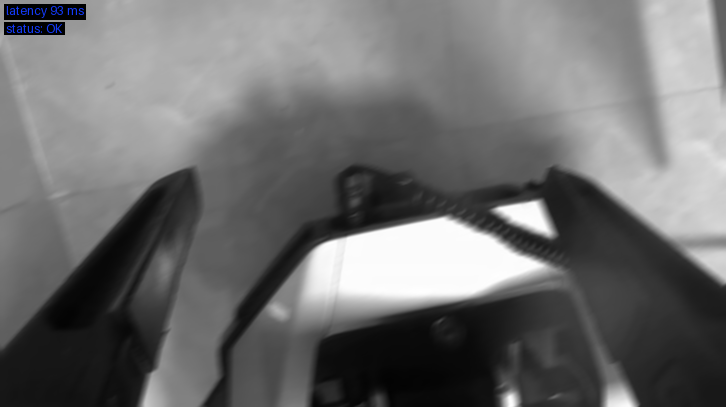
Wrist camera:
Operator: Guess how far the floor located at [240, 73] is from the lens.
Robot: Looks like 24 in.
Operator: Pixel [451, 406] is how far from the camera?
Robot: The camera is 22 in from pixel [451, 406].
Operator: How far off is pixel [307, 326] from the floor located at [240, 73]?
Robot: Estimated: 13 in.
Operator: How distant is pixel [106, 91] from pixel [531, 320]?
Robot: Roughly 23 in.
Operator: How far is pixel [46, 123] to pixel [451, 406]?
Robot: Best guess: 24 in.
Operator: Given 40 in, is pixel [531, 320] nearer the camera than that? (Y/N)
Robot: Y
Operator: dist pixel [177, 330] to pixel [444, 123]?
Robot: About 20 in.
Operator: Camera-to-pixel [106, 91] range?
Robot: 23 in from the camera.
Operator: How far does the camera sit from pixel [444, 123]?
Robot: Close to 27 in.
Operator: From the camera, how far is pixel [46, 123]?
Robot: Depth: 23 in.
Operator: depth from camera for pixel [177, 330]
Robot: 28 in from the camera.
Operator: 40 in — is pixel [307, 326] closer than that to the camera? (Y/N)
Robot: Y
